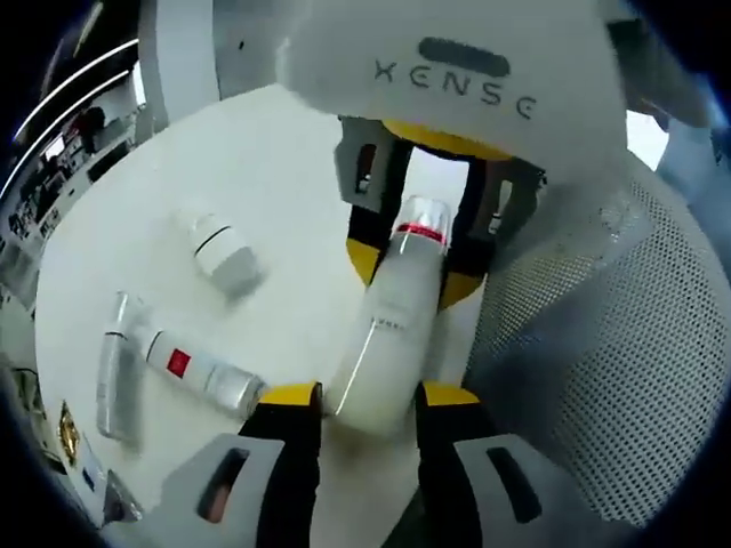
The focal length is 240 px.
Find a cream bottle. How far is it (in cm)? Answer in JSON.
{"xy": [388, 331], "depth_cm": 11.1}
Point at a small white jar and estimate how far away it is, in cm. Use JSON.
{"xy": [225, 254], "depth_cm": 14.7}
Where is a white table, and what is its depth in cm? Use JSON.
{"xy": [286, 171], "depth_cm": 27.4}
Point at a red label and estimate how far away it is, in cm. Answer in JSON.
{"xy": [178, 362], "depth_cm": 9.8}
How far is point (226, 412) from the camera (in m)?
0.094
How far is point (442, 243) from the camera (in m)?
0.149
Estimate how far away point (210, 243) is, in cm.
15.2
